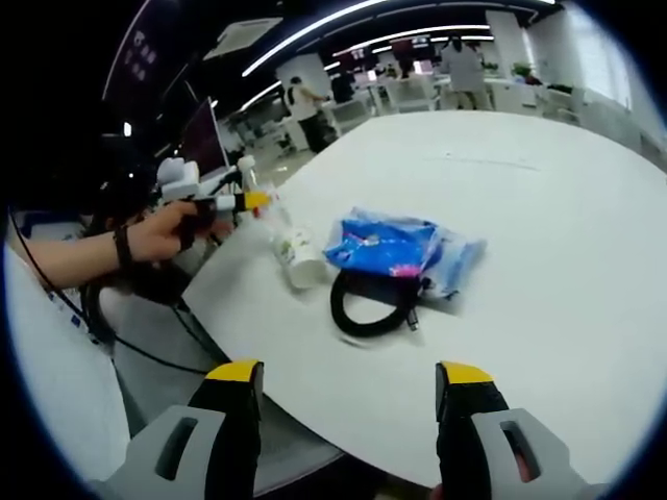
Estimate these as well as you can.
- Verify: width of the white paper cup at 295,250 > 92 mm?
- No.
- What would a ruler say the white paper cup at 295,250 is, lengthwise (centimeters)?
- 9.4 cm.
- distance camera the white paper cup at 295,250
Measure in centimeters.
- 30.4 cm.
